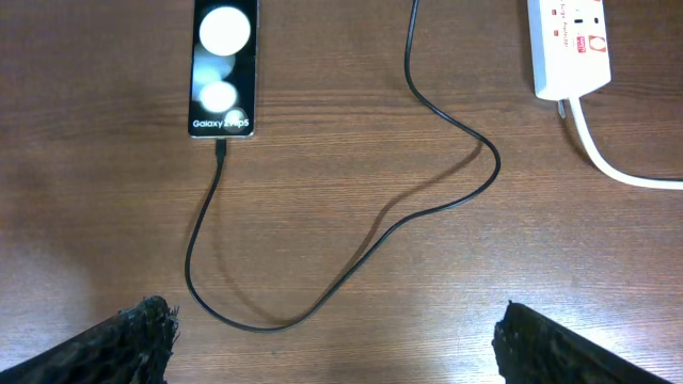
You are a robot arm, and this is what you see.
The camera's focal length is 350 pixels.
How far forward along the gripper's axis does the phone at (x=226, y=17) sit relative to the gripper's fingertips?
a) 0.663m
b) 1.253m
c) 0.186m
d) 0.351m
d) 0.351m
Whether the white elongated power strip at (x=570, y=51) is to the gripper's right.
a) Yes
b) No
a) Yes
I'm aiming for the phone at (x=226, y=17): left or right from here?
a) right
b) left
b) left
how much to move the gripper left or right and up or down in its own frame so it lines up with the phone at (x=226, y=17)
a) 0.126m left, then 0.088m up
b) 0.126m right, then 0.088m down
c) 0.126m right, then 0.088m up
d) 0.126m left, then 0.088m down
a) 0.126m left, then 0.088m up
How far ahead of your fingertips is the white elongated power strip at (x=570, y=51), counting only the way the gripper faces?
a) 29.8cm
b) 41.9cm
a) 29.8cm
